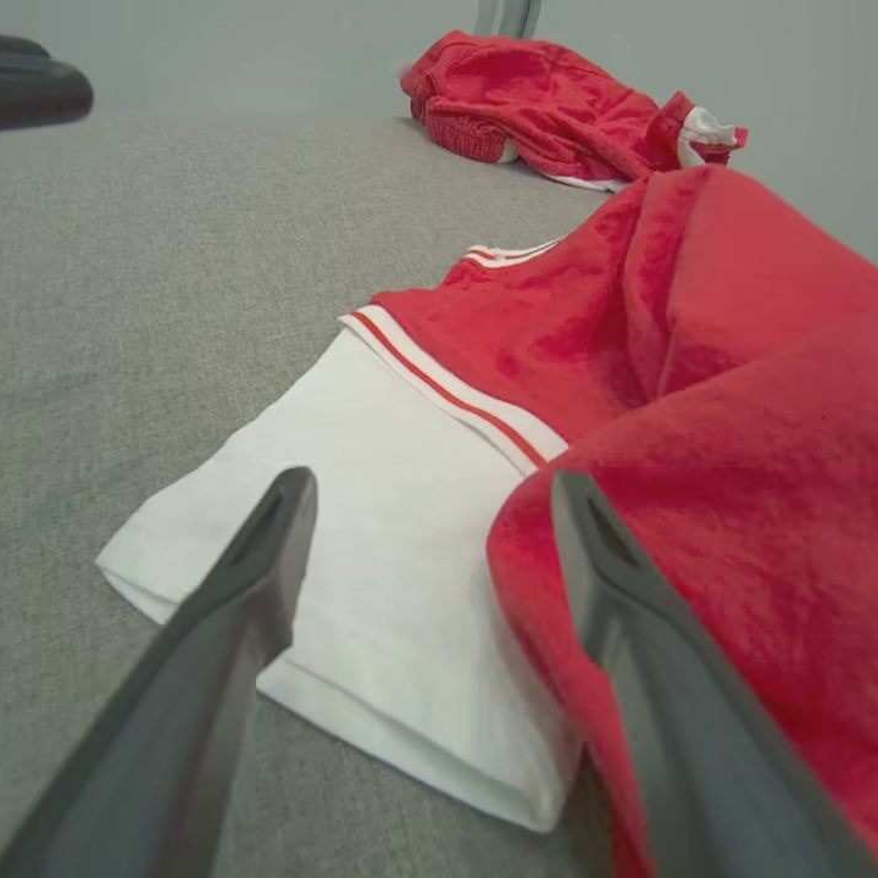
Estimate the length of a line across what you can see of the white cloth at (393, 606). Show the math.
Actual size ≈ 10.4 cm
Edges: (304, 717), (519, 450)
Apparent size = √((519 - 304)² + (717 - 450)²) = 343 px
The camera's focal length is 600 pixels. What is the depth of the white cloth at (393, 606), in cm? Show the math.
Distance = focal length · actual size / apparent size = 600 · 10.4 / 343 = 18.2 cm
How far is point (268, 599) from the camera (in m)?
0.083
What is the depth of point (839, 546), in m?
0.108
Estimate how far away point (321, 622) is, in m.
0.160
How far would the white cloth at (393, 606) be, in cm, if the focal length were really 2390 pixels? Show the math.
Distance = focal length · actual size / apparent size = 2390 · 10.4 / 343 = 72.5 cm
